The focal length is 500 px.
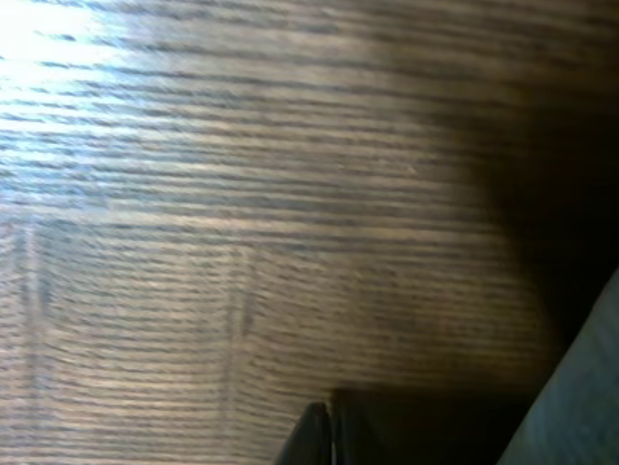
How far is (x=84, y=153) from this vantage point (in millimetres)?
85

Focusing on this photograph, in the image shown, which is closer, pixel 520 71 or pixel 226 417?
pixel 520 71

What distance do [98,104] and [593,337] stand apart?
0.10 meters

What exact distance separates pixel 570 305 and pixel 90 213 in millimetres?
92

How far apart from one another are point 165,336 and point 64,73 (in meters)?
0.05

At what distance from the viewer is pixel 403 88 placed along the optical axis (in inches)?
3.24

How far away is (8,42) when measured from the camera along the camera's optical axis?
79mm

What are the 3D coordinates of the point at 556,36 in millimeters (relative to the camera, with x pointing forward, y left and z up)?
(80, -40, 32)

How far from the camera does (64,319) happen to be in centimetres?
9.5

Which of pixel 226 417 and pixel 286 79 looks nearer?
pixel 286 79

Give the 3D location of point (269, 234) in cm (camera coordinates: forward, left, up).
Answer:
(9.0, 0.7, 0.0)

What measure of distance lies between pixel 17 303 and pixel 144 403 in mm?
30

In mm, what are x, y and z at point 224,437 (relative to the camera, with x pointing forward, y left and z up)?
(105, 18, -43)

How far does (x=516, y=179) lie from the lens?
0.09 m

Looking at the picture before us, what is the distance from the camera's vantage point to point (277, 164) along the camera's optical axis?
0.282 ft

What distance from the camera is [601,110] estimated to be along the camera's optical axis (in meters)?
0.08

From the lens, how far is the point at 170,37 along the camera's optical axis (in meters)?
0.08

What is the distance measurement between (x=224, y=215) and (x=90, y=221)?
2.3 centimetres

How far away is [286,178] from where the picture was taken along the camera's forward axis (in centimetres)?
8.7

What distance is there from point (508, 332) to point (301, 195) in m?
0.05

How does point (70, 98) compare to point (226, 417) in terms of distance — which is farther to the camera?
point (226, 417)
